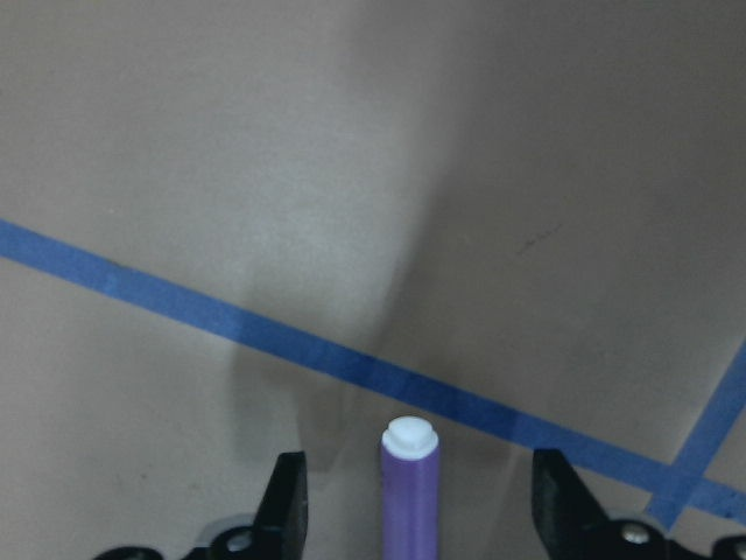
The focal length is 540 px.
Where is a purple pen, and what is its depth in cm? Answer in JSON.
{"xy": [410, 452], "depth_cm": 14.6}
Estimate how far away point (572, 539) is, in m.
0.125
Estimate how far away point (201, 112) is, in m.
0.134
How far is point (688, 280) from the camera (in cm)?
14.3
